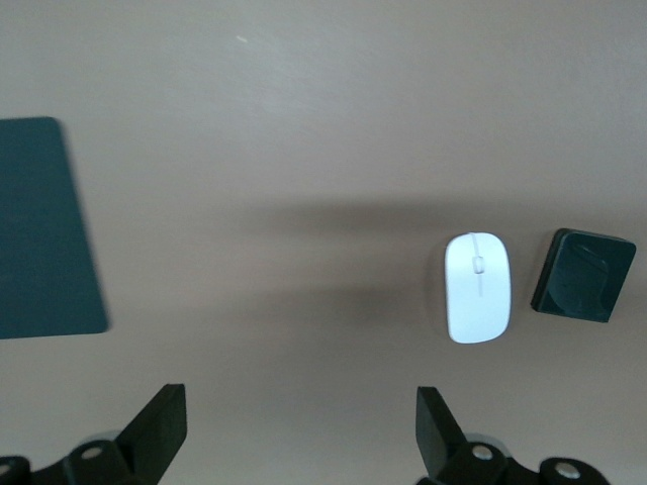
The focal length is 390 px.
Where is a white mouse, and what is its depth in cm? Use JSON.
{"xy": [477, 267], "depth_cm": 36.2}
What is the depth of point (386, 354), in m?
0.410
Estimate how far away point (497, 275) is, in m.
0.364
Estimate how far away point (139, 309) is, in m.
0.391
